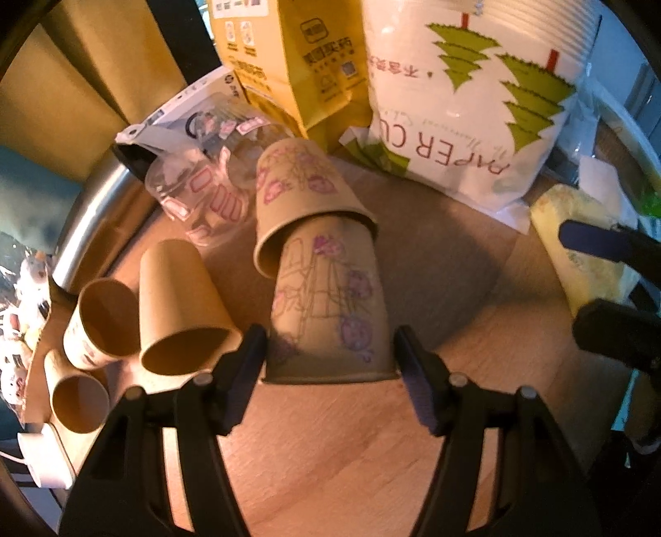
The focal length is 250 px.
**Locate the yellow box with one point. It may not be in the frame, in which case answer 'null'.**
(298, 62)

